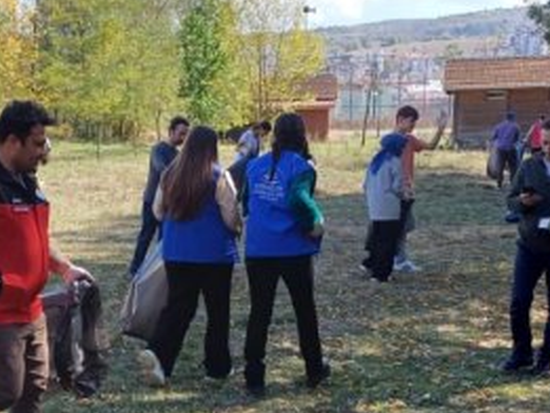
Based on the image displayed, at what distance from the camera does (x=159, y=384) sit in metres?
5.82

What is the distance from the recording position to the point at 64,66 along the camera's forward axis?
1177 inches

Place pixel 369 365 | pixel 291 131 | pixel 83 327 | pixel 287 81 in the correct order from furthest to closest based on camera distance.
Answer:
pixel 287 81 → pixel 369 365 → pixel 291 131 → pixel 83 327

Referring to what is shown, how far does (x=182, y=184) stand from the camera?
5.42m

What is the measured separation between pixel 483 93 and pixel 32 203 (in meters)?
41.3

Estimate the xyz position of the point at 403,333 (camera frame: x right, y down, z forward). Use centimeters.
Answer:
(109, 112, 784)

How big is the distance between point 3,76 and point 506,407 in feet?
92.8

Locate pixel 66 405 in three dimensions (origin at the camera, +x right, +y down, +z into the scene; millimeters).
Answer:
(-1340, 1283, 5281)

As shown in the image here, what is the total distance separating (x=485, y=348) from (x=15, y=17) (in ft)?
111

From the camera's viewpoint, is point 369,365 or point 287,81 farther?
point 287,81

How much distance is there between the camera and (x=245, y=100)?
125 feet

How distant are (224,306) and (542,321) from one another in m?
3.98

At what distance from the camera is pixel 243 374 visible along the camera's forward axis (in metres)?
6.26

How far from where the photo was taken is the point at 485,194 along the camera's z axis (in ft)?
64.0

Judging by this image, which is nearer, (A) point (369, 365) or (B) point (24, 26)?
(A) point (369, 365)

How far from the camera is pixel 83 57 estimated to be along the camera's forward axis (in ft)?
103

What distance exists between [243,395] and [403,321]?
9.36 ft

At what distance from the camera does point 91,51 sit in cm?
3100

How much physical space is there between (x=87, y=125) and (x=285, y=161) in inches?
1292

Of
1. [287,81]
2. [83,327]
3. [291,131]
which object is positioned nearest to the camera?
[83,327]

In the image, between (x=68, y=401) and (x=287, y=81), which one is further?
(x=287, y=81)

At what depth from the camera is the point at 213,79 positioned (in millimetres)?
36201

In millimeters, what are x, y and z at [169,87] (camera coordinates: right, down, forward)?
(-4176, -4708, 32727)
